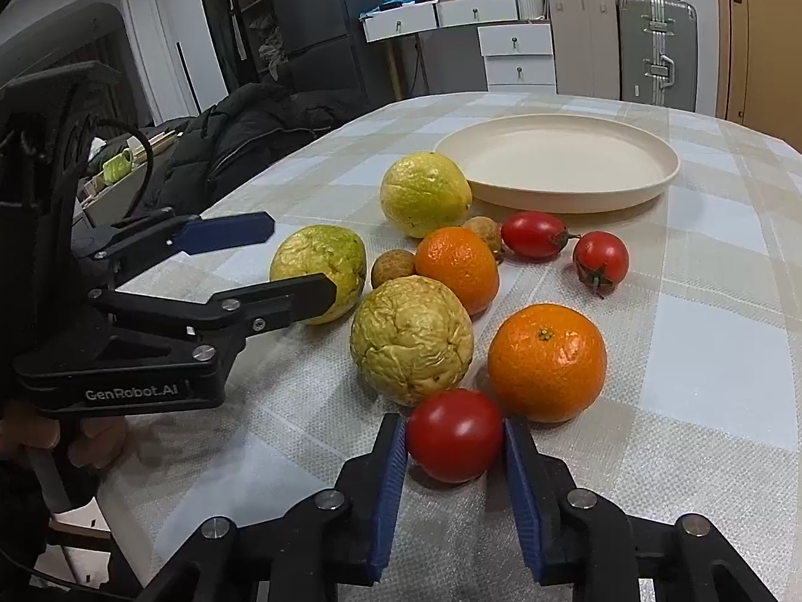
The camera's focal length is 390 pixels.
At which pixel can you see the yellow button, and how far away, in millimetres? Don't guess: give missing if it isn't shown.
missing
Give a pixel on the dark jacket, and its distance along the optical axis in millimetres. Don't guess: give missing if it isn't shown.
[235, 132], 670 mm
